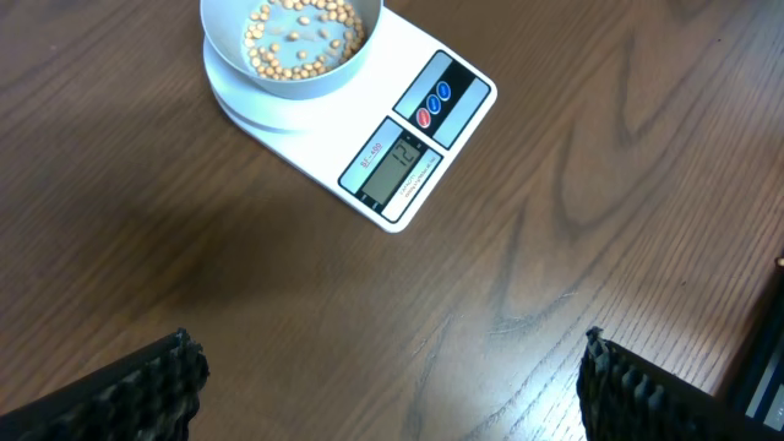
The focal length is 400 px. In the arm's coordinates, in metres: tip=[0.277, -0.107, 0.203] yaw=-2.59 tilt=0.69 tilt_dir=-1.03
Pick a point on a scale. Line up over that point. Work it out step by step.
Scale: at (374, 136)
Spot straight below the gripper: (390, 330)
Error right in the image ≈ -0.014 m
Error up in the image ≈ 0.145 m
Image right, in the arm's axes = (cos(yaw), sin(yaw)) = (cos(-2.59), sin(-2.59)) = (-0.852, -0.524)
Image up, in the arm's axes = (-sin(yaw), cos(yaw)) = (0.524, -0.852)
Move = error right × image right + error up × image up = -0.014 × (-0.852, -0.524) + 0.145 × (0.524, -0.852) = (0.088, -0.116) m
New position = tip + move = (0.277, -0.107) + (0.088, -0.116) = (0.365, -0.223) m
Length of the move = √(0.088² + (-0.116)²) = 0.146 m
Lined up before moving (within 0.02 m)? 0.146 ≥ 0.02, so no
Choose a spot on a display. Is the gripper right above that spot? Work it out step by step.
Display: at (396, 165)
Spot straight below the gripper: (390, 330)
Error right in the image ≈ 0.003 m
Error up in the image ≈ 0.123 m
Image right, in the arm's axes = (cos(yaw), sin(yaw)) = (cos(-2.59), sin(-2.59)) = (-0.852, -0.524)
Image up, in the arm's axes = (-sin(yaw), cos(yaw)) = (0.524, -0.852)
Move = error right × image right + error up × image up = 0.003 × (-0.852, -0.524) + 0.123 × (0.524, -0.852) = (0.062, -0.106) m
New position = tip + move = (0.277, -0.107) + (0.062, -0.106) = (0.339, -0.213) m
Length of the move = √(0.062² + (-0.106)²) = 0.123 m
Lined up (within 0.02 m)? 0.123 ≥ 0.02, so no
